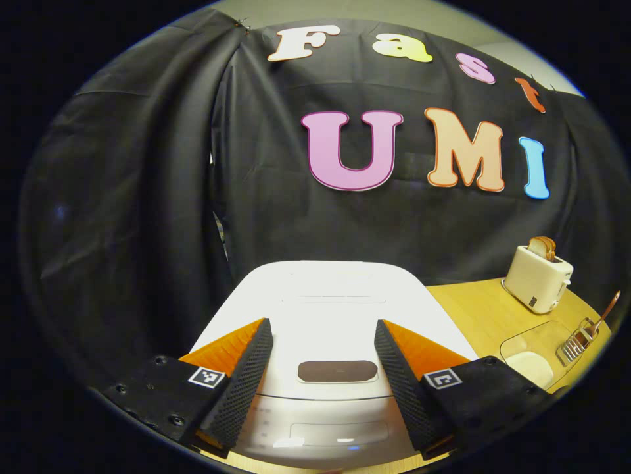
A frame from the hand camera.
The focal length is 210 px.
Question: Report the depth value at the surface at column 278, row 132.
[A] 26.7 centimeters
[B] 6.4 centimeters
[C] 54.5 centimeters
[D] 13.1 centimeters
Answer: C

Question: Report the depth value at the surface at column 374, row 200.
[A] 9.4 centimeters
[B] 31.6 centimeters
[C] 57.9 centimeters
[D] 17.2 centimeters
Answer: C

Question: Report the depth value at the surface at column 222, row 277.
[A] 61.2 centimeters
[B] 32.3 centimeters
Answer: A

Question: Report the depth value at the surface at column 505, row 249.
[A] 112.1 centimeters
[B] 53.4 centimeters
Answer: B

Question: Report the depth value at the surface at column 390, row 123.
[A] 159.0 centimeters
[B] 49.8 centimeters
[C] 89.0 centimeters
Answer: B

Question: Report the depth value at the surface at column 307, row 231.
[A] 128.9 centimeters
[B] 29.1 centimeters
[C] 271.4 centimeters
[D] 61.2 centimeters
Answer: D

